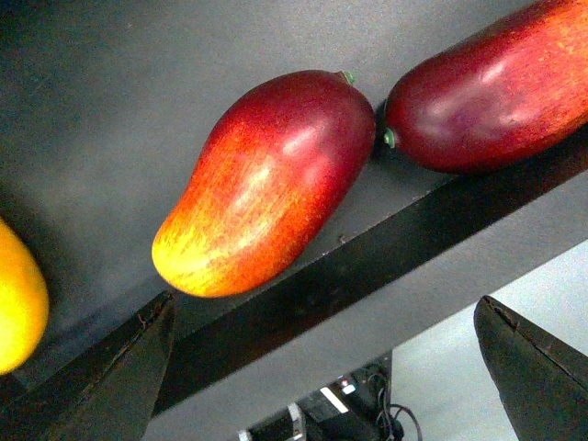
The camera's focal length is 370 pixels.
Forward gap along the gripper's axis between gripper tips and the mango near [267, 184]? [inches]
2.1

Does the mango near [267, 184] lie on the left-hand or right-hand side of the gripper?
left

